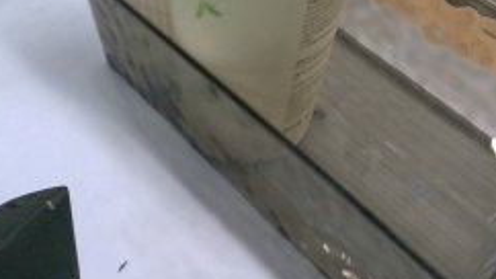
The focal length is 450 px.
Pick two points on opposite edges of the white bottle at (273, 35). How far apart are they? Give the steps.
Physical size: about 6.9 cm
Opposite edges: (175, 35), (333, 35)
Size in the image = 333 - 175 = 158 px
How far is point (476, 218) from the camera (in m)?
0.253
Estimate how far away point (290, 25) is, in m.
0.174
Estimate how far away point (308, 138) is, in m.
0.274
